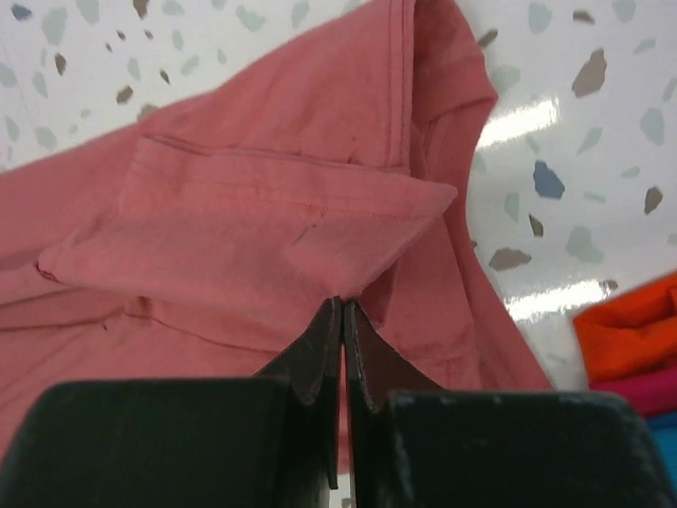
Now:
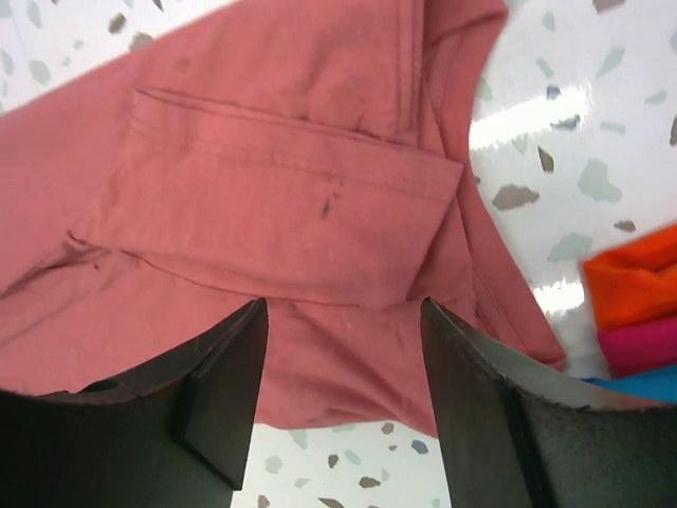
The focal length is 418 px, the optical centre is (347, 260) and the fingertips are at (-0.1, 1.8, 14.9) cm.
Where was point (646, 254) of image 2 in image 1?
[629, 310]
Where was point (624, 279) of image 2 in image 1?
[610, 333]
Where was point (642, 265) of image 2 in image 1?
[626, 320]
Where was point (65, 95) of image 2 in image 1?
[68, 158]
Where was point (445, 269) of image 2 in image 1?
[449, 326]
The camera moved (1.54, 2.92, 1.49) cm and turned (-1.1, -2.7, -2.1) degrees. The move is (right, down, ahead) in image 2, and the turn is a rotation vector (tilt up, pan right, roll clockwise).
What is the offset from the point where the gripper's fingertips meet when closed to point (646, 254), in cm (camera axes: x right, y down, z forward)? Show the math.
Same point in image 1: (629, 310)
Lens distortion: small
With the camera's turn undone = (629, 310) rotated by (1.1, 2.7, 2.1) degrees = (656, 314)
Disparity in y = 314 - 254 = 60 px
Pixels from centre = 314 - 260 = 54 px
Depth = (focal length * move down - pixels from centre * move ahead) / disparity = (418 * 2.92 - 54 * 1.49) / 60 = (1220.56 - 80.46) / 60 = 1140.1 / 60 = 19.0 cm
Right of the camera: about 13.9 cm
Down from the camera: about -0.3 cm
Offset = (right, down, depth) - fingertips = (13.9, -0.3, 19.0) - (-0.1, 1.8, 14.9) = (14.0, -2.1, 4.1) cm
Would the fingertips close on that exact spot? no
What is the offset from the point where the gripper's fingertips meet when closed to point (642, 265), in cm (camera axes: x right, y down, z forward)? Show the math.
Same point in image 1: (626, 320)
Lens distortion: small
With the camera's turn undone = (626, 320) rotated by (1.1, 2.7, 2.1) degrees = (652, 325)
Disparity in y = 325 - 265 = 60 px
Pixels from centre = 325 - 260 = 65 px
Depth = (focal length * move down - pixels from centre * move ahead) / disparity = (418 * 2.92 - 65 * 1.49) / 60 = (1220.56 - 96.85) / 60 = 1123.71 / 60 = 18.7 cm
Right of the camera: about 13.4 cm
Down from the camera: about 0.2 cm
Offset = (right, down, depth) - fingertips = (13.4, 0.2, 18.7) - (-0.1, 1.8, 14.9) = (13.5, -1.6, 3.8) cm
Would the fingertips close on that exact spot? no
